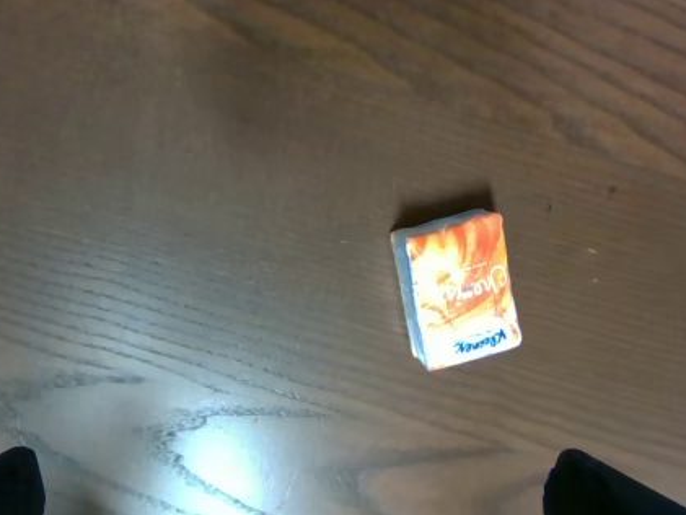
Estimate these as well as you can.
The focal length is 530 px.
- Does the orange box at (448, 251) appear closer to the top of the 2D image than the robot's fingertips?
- Yes
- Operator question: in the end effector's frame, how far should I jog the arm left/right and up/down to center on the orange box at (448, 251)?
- 3.1 in to the right / 1.0 in down
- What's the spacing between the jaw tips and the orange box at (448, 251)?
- About 7.5 in
